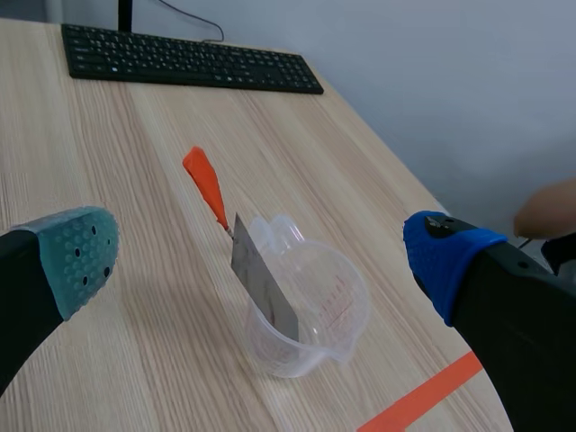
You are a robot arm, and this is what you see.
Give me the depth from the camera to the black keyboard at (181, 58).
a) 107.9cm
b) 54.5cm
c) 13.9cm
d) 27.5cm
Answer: b) 54.5cm
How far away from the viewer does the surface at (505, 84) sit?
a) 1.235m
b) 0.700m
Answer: b) 0.700m
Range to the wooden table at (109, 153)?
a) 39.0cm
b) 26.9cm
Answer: a) 39.0cm
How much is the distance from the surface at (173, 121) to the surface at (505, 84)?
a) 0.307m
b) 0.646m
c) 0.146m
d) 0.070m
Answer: b) 0.646m
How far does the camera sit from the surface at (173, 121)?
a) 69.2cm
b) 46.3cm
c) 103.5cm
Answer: b) 46.3cm
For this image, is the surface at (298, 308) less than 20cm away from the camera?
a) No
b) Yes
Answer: a) No
